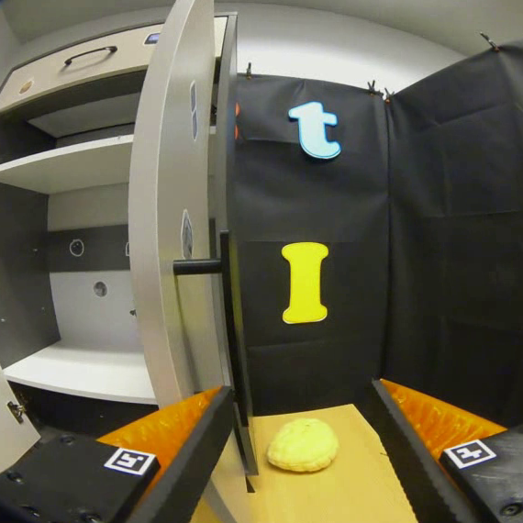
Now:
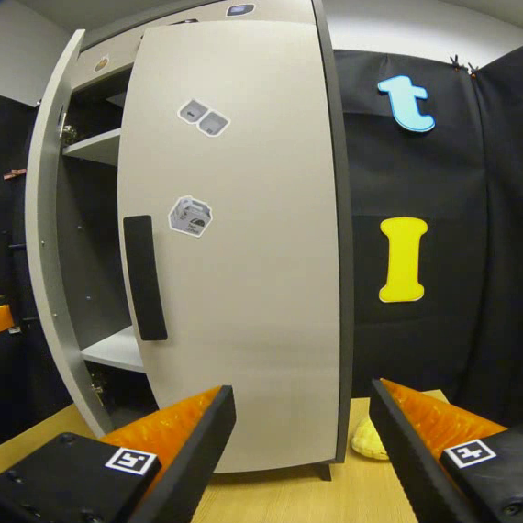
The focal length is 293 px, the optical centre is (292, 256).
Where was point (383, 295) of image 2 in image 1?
[286, 317]
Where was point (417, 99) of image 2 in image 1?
[326, 126]
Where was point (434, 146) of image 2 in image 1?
[339, 172]
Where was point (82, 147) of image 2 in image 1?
[3, 170]
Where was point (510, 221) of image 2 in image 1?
[412, 242]
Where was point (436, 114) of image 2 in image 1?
[343, 140]
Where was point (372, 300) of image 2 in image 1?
[276, 322]
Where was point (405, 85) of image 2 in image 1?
[316, 112]
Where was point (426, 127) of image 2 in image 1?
[331, 153]
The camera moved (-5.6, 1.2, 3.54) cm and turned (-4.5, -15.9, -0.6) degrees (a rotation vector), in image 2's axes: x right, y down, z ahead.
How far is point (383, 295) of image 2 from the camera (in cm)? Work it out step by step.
In image 1: (286, 317)
Lens distortion: too large to triangulate
Depth ~ 94.6 cm
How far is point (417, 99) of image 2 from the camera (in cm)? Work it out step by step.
In image 1: (326, 126)
Lens distortion: too large to triangulate
Depth ~ 87.0 cm
